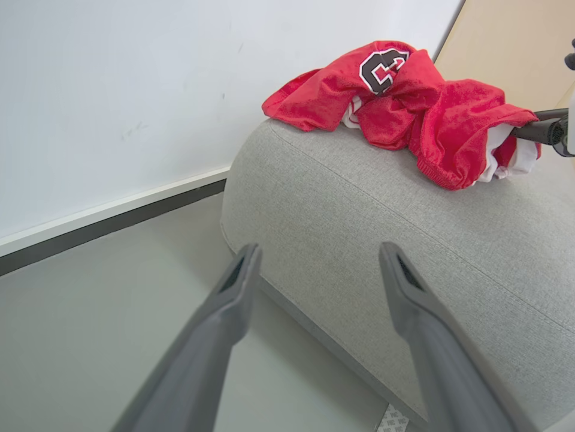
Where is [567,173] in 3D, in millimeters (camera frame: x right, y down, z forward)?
(548, -85, 512)

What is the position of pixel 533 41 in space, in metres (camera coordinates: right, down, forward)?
(0.995, -0.715, 1.084)

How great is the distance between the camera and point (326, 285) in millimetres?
392

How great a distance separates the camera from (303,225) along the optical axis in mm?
388

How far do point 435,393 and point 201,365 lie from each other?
0.171 ft

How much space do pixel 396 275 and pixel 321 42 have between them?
0.817 metres

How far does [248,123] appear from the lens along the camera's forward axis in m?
0.741

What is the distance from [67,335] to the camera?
1.472ft

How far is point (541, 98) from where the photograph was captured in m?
1.138

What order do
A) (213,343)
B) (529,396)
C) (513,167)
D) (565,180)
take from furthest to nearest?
(565,180) → (513,167) → (529,396) → (213,343)

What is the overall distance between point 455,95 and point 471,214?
6.02 inches

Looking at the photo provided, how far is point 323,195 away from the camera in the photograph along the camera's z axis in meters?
0.371

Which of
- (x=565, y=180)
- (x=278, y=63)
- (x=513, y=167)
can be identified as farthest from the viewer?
(x=278, y=63)

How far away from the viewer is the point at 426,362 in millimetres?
65

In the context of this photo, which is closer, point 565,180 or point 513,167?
point 513,167

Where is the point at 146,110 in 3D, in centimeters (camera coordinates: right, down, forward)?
(-24.4, -18.4, 53.1)

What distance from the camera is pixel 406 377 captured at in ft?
1.176

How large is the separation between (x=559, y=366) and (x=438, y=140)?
282mm

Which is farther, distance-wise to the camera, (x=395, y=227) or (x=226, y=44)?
(x=226, y=44)

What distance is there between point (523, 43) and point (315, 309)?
1434mm

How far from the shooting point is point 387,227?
336 mm

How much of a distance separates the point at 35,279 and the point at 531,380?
718mm

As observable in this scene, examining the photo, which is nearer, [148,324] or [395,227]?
[395,227]
